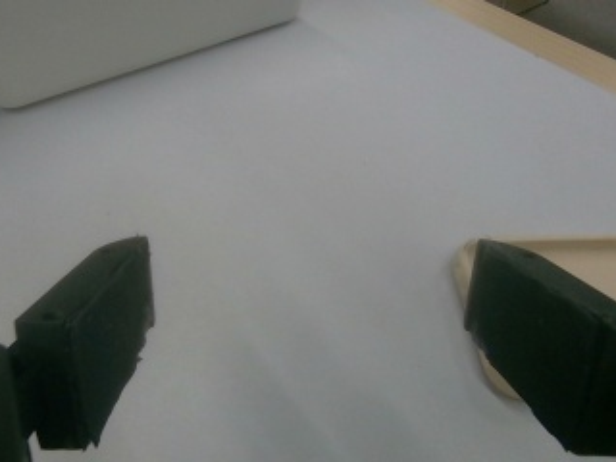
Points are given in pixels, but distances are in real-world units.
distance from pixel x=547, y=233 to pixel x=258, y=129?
18.2 centimetres.
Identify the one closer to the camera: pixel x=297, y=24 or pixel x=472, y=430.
Pixel x=472, y=430.
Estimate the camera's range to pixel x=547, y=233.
24.1 centimetres.
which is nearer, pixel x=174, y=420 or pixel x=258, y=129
Pixel x=174, y=420.
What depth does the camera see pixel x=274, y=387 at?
18.0 centimetres.
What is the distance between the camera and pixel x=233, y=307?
20.1 centimetres.
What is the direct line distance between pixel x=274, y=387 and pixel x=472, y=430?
8.2 centimetres.
